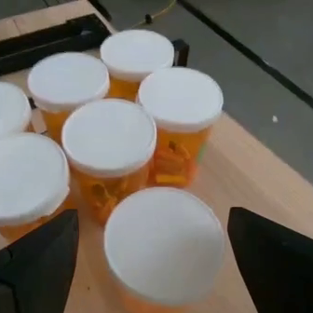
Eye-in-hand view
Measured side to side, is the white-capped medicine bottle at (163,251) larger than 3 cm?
Yes
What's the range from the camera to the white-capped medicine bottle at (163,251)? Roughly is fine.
11 cm
